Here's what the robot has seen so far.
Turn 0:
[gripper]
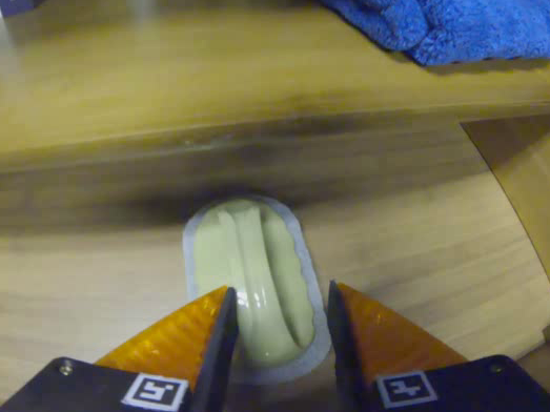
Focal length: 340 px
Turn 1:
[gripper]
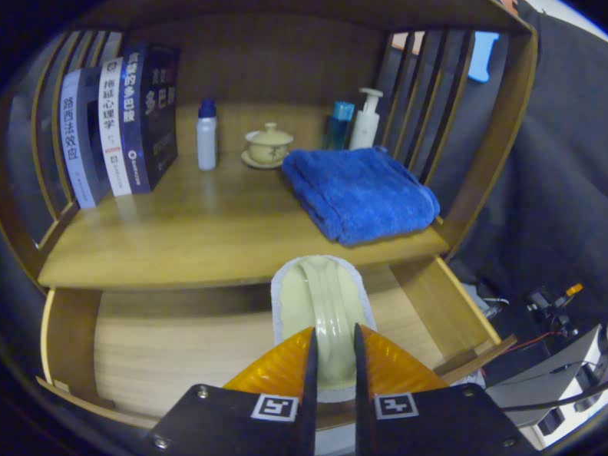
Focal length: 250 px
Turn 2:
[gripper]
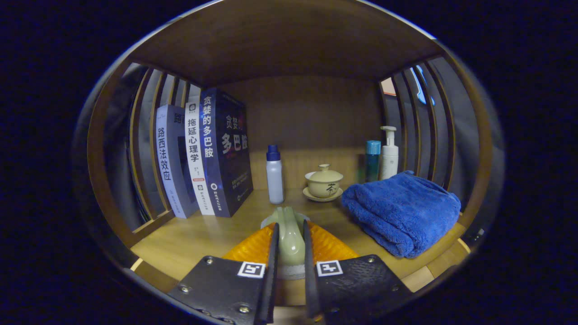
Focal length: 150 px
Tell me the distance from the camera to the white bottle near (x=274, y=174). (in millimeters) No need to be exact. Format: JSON {"result_mm": 299}
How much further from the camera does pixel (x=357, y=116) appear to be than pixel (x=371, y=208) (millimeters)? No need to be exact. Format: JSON {"result_mm": 200}
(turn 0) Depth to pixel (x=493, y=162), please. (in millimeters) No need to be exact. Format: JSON {"result_mm": 265}
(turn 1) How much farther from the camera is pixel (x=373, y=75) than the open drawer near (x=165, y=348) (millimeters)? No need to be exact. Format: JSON {"result_mm": 174}
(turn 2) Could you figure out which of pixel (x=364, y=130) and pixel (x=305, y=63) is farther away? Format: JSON {"result": "pixel (x=364, y=130)"}
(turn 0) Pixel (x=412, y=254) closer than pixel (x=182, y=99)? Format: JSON {"result": false}
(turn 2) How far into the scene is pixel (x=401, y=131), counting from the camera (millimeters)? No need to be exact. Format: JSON {"result_mm": 300}
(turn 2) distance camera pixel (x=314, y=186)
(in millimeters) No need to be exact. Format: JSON {"result_mm": 301}
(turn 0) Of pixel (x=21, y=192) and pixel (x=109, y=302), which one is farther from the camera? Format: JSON {"result": "pixel (x=21, y=192)"}
